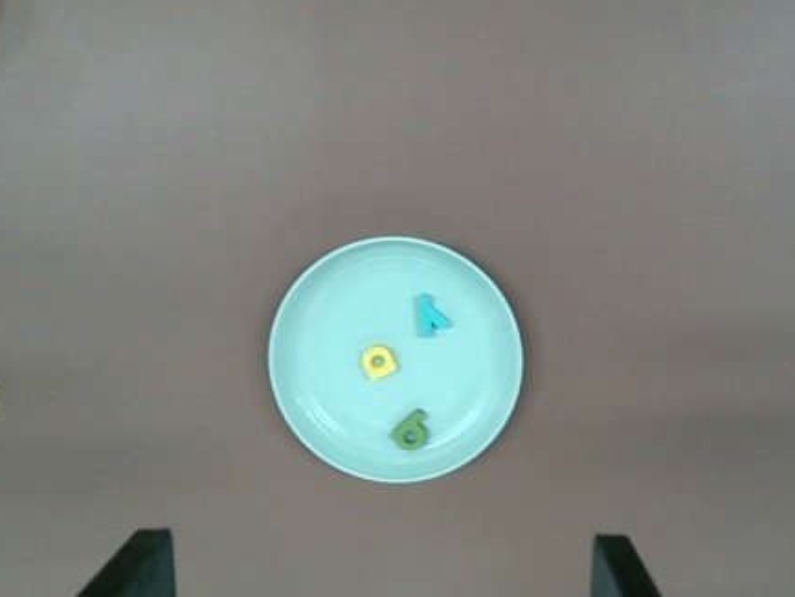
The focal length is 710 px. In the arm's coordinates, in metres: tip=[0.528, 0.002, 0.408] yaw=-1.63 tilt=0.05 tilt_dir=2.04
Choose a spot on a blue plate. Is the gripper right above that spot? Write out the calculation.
Blue plate: at (414, 305)
Going straight down, the gripper lands at: (438, 295)
Offset right in the image ≈ -0.020 m
Offset up in the image ≈ -0.008 m
Image right, in the arm's axes = (cos(yaw), sin(yaw)) = (cos(-1.63), sin(-1.63)) = (-0.059, -0.998)
Image up, in the arm's axes = (-sin(yaw), cos(yaw)) = (0.998, -0.059)
Move = offset right × image right + offset up × image up = -0.020 × (-0.059, -0.998) + (-0.008) × (0.998, -0.059) = (-0.007, 0.020) m
Goal = tip + move = (0.528, 0.002) + (-0.007, 0.020) = (0.521, 0.022) m
Length of the move = √((-0.007)² + 0.020²) = 0.021 m
Lined up (within 0.02 m)? 0.021 ≥ 0.02, so no
